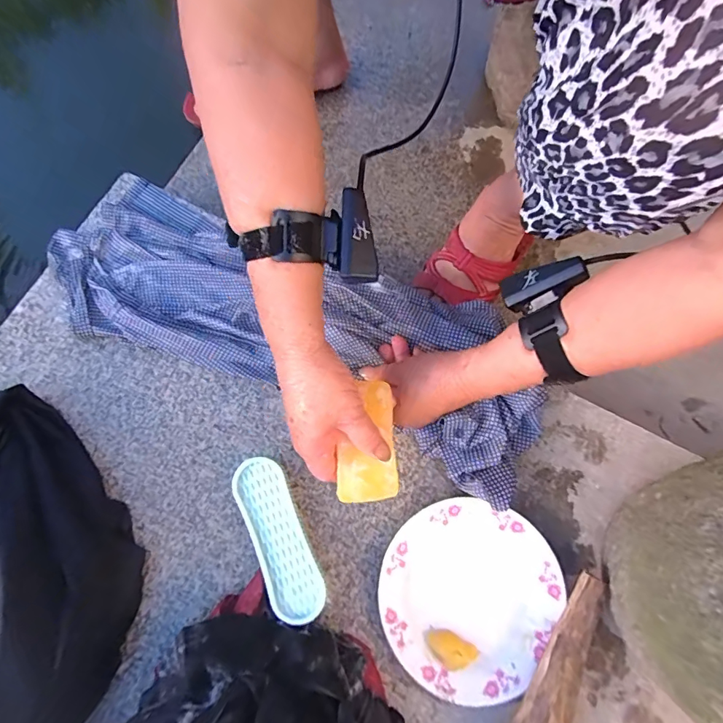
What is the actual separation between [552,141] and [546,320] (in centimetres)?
13.2

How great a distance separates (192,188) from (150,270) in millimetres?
199

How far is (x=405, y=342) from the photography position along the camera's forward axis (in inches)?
18.59

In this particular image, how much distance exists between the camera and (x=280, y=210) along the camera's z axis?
0.31 meters

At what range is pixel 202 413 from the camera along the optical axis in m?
0.48

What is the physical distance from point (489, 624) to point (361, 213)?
39.4 cm

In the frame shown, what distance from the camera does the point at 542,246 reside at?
0.63 meters

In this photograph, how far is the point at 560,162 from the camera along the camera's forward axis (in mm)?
275

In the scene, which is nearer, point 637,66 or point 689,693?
point 637,66

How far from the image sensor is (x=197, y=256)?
52.2 cm

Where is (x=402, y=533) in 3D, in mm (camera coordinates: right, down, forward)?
(40, 169, 438)

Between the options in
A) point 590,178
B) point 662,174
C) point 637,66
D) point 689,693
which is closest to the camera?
point 637,66

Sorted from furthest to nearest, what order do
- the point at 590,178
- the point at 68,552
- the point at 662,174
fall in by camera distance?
the point at 68,552, the point at 590,178, the point at 662,174

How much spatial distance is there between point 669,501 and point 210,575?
413 millimetres

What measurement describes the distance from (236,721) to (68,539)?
0.22 meters

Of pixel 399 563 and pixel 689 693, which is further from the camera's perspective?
pixel 399 563

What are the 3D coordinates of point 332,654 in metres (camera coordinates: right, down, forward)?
(-0.025, 0.253, 0.384)

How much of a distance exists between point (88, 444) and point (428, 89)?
68.9 centimetres

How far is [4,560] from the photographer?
36.7 centimetres

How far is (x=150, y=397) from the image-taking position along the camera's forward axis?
0.49 m

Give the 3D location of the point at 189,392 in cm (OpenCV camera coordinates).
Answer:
(-18.9, 3.4, 48.8)

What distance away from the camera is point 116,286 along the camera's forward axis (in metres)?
0.50

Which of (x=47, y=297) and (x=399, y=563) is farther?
(x=47, y=297)
